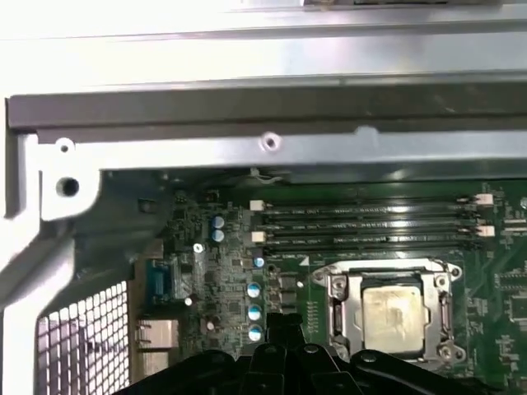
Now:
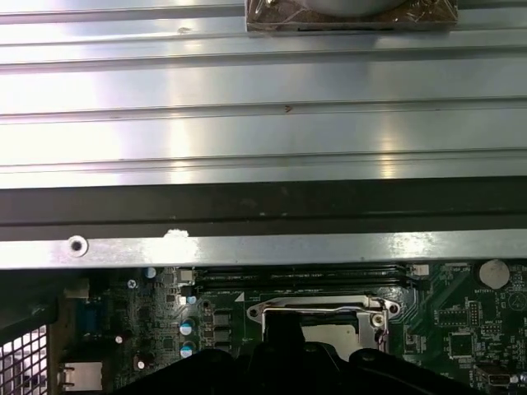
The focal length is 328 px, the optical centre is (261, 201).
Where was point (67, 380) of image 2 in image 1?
[145, 337]
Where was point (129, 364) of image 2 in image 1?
[195, 327]
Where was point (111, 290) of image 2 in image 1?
[176, 255]
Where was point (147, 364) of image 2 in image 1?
[215, 326]
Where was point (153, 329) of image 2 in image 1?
[219, 293]
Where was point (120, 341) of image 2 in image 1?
[189, 302]
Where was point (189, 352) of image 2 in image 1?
[257, 314]
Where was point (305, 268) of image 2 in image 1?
[369, 232]
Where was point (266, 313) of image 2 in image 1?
[330, 276]
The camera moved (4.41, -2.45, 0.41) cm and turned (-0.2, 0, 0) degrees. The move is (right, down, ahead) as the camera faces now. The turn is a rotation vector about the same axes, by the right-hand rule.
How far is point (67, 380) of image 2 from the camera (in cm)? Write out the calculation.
Same point in image 1: (145, 337)
Lens distortion: small
Corrected for the turn = (145, 337) rotated by (0.2, 0, 0) degrees = (145, 336)
Shift in x = 145 - 67 = 78 px
Pixels from centre = 145 - 261 = -116 px
Depth = (focal length × move right - pixels from centre × move ahead) / shift = (328 × 4.41 - (-116) × 0.41) / 78 = (1446.48 - (-47.56)) / 78 = 1494.04 / 78 = 19.2 cm
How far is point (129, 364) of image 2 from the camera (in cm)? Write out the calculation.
Same point in image 1: (195, 327)
Lens distortion: small
Corrected for the turn = (195, 327) rotated by (0.2, 0, 0) degrees = (195, 326)
Shift in x = 195 - 129 = 66 px
Pixels from centre = 195 - 261 = -66 px
Depth = (focal length × move right - pixels from centre × move ahead) / shift = (328 × 4.41 - (-66) × 0.41) / 66 = (1446.48 - (-27.06)) / 66 = 1473.54 / 66 = 22.3 cm
